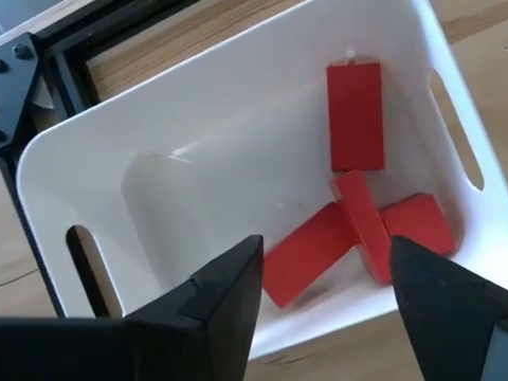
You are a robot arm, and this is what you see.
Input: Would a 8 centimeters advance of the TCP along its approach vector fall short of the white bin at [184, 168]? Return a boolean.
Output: True
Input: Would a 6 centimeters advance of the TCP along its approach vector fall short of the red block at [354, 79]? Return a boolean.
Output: True
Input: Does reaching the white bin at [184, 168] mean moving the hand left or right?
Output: Left.
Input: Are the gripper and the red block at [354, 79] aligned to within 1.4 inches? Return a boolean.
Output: False
